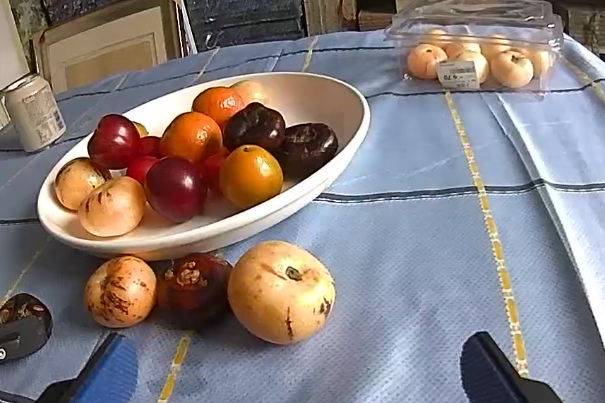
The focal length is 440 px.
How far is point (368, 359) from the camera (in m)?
0.180
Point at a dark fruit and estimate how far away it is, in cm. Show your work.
Position in the image: (176, 188)
Edges: (164, 158), (186, 219)
Span in pixels = √((186 − 164)² + (219 − 158)²) = 65 px
Real span ≈ 4.0 cm
Distance = focal length × real span ÷ span in pixels = 440 × 4.0 ÷ 65 = 27.1 cm
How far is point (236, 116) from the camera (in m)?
0.283
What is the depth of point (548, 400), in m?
0.075
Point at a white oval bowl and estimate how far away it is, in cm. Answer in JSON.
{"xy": [302, 95], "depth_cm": 37.3}
